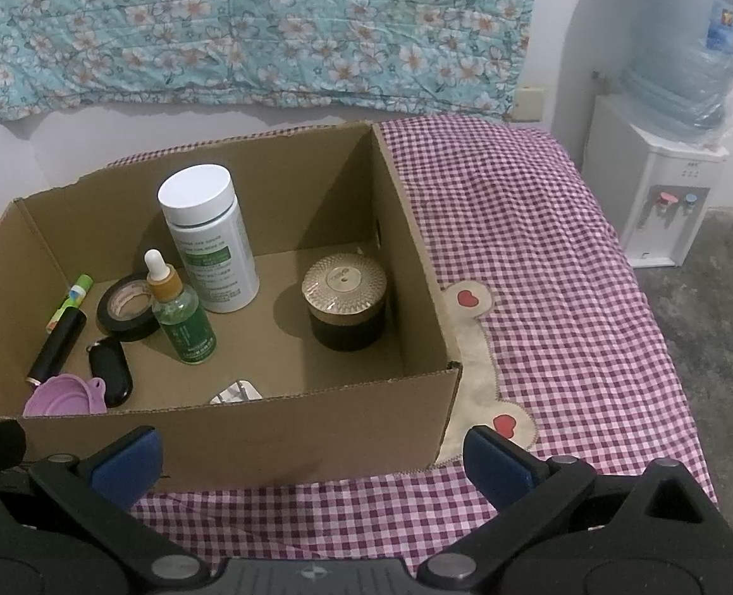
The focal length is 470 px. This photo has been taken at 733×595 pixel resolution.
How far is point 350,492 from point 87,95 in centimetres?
99.7

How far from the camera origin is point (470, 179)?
17.29 inches

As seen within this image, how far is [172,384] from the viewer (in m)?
0.30

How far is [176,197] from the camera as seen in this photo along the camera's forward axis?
273 mm

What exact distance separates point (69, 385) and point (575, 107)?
3.498 feet

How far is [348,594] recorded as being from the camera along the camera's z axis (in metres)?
0.05

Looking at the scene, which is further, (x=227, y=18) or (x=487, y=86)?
(x=487, y=86)

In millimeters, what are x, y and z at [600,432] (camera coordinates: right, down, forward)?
(151, 83, 267)

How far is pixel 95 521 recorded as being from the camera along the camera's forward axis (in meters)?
0.06

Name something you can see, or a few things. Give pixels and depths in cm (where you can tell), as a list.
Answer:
- open cardboard box [286, 436]: 20.2 cm
- water dispenser [660, 190]
- white bottle [207, 240]: 28.6 cm
- purple checked cloth [540, 265]: 36.5 cm
- gold lid [347, 297]: 29.3 cm

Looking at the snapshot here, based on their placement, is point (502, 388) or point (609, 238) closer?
point (502, 388)

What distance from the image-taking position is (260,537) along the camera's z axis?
231 millimetres

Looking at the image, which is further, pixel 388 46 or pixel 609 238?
pixel 388 46

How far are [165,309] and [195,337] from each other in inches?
1.23

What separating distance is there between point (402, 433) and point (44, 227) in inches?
12.66

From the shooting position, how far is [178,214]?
0.27 meters

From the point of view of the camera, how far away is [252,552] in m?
0.22

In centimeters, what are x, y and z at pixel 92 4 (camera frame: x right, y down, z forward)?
(-51.1, -58.6, 67.9)
